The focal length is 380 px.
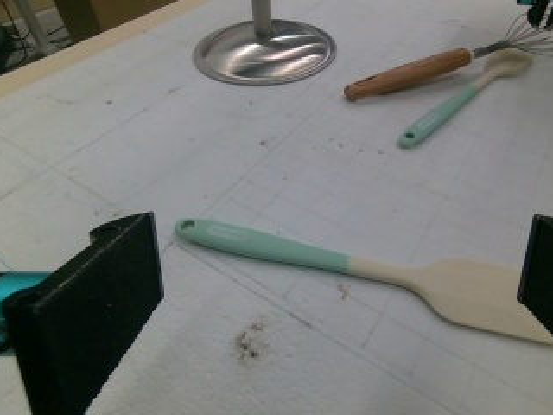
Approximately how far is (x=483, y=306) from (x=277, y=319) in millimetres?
106

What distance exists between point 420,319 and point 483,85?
24.2cm

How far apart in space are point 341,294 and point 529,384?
9.4cm

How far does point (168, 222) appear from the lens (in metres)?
0.240

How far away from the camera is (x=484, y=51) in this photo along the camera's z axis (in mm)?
363

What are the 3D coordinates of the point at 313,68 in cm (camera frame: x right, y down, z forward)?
(3.6, -13.4, 35.9)

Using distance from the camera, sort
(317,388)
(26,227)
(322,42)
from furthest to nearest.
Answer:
(322,42)
(26,227)
(317,388)

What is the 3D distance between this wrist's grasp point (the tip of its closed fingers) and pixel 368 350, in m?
0.092

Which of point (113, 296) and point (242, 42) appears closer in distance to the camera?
point (113, 296)

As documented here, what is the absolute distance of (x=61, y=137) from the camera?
1.014 feet

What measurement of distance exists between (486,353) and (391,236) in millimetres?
79

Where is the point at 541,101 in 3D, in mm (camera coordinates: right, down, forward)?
(230, -92, 308)

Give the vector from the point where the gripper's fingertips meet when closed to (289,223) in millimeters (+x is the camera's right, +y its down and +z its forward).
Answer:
(-9, 3, 121)

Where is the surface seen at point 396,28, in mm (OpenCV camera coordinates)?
(137, -205, 418)

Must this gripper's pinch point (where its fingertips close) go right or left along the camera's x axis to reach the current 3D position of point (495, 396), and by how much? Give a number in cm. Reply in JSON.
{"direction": "right", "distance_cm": 7.9}

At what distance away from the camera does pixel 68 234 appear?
23.9 centimetres

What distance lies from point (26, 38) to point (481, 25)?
7.003ft

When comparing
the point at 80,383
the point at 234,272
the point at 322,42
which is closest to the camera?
the point at 80,383

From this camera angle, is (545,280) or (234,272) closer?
(545,280)

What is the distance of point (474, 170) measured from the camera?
0.255 meters

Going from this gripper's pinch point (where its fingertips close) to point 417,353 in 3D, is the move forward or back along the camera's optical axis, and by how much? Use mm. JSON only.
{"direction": "forward", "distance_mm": 61}

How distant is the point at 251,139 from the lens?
29.3cm

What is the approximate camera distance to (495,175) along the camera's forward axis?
0.250 metres

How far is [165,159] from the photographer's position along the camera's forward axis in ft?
0.928

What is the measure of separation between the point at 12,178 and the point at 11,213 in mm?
37

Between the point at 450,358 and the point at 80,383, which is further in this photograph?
the point at 450,358

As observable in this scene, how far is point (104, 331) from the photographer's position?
7.5cm
